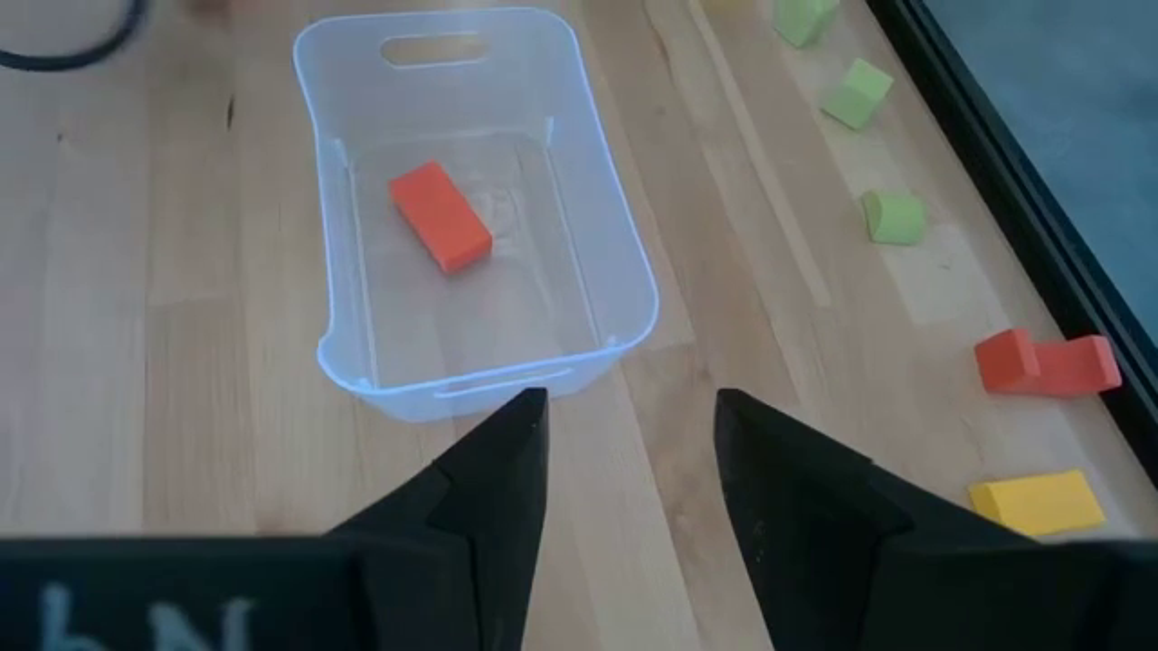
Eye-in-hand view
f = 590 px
1. Is the red block at (1063,369) narrow enough for fingers limited to a 2 cm opening? Return a boolean.
False
2. Moving the red block at (1063,369) toward the small yellow block at (1043,505): up or down, as seen in the picture?
down
3. Without touching the camera, which way should the red block at (1063,369) be moved sideways so that it's centred horizontally in the frame?
left
